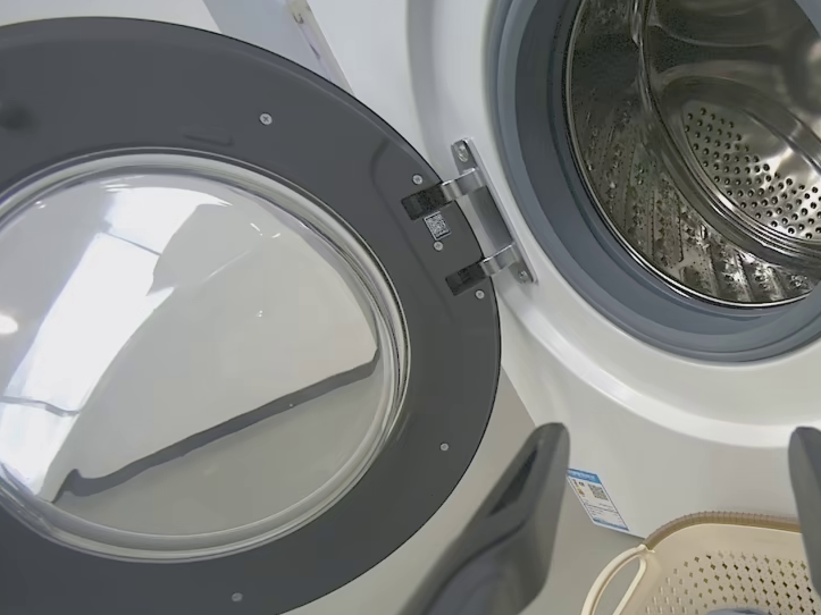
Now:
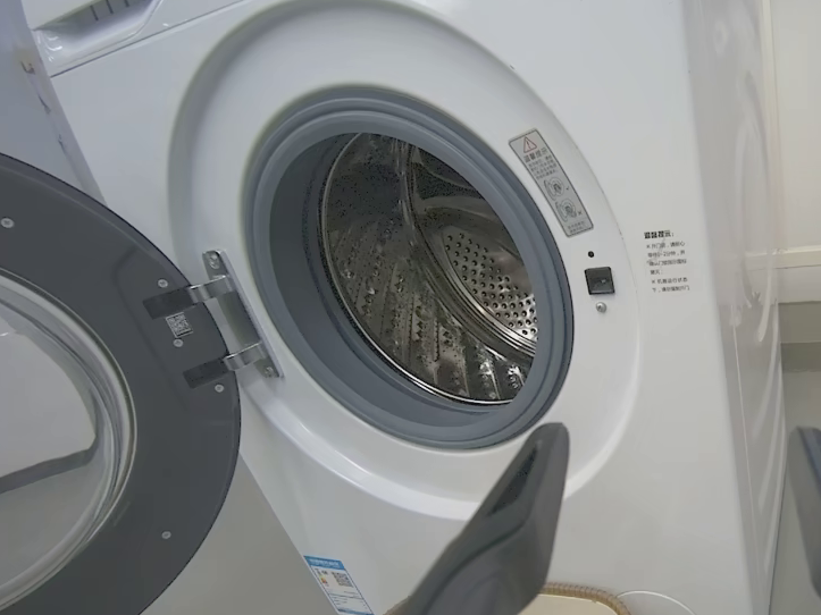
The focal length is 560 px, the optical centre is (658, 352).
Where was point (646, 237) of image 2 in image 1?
out of view
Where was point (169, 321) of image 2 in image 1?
[428, 222]
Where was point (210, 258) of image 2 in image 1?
[458, 149]
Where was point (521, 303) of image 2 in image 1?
[772, 188]
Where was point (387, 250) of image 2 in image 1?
[626, 137]
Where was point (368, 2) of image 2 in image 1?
out of view
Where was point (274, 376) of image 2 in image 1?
[528, 281]
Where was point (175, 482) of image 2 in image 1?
[449, 393]
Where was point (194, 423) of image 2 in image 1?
[460, 333]
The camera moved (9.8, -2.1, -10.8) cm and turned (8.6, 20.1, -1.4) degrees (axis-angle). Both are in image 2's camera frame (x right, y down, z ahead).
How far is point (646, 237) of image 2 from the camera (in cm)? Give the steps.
In image 1: out of view, so can't triangulate
Depth: about 39.3 cm
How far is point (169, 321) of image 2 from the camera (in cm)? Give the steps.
In image 1: (428, 222)
Lens distortion: too large to triangulate
Depth: about 48.9 cm
